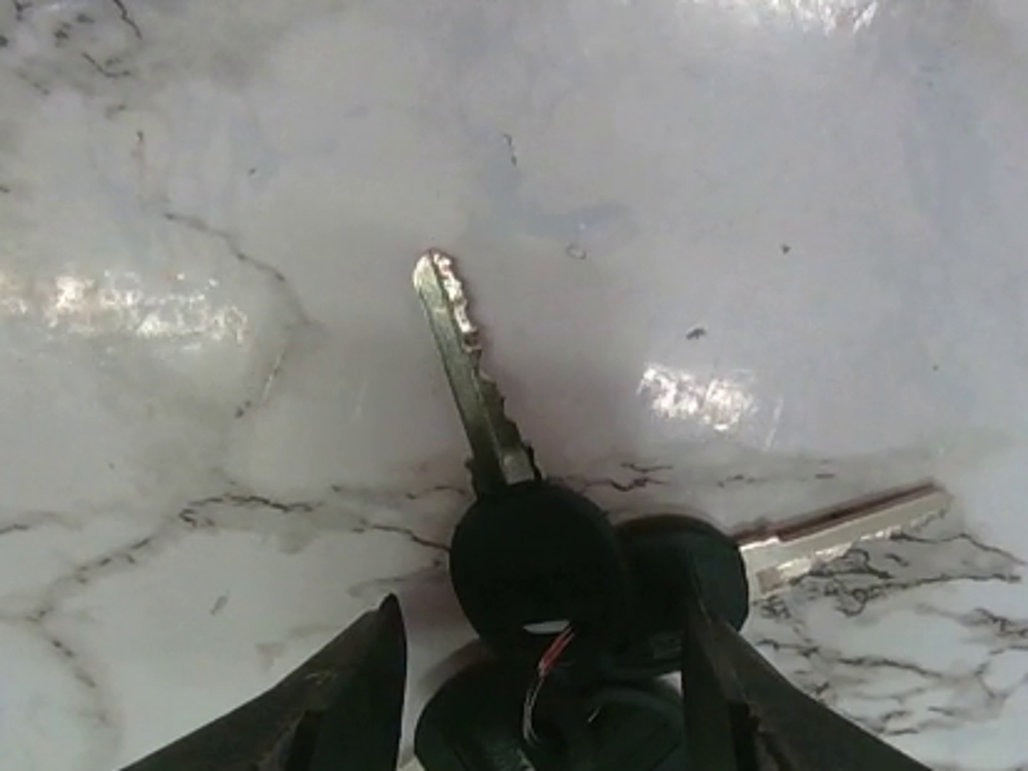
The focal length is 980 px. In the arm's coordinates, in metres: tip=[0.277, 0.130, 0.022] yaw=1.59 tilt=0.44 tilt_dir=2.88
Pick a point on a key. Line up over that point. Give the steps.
Key: pixel (477, 767)
Going straight down, the gripper lands at: (539, 626)
Gap right in the picture ≈ -0.010 m
Gap up in the picture ≈ -0.025 m
Picture right, in the arm's axes = (cos(yaw), sin(yaw)) = (cos(1.59), sin(1.59)) = (-0.019, 1.000)
Picture up, in the arm's axes = (-sin(yaw), cos(yaw)) = (-1.000, -0.019)
Move = gap right · picture right + gap up · picture up = -0.010 · (-0.019, 1.000) + (-0.025) · (-1.000, -0.019) = (0.025, -0.010) m
Goal = tip + move = (0.277, 0.130) + (0.025, -0.010) = (0.302, 0.120) m
Length of the move = √(0.025² + (-0.010)²) = 0.027 m
Lined up already (within 0.02 m)? 0.027 ≥ 0.02, so no
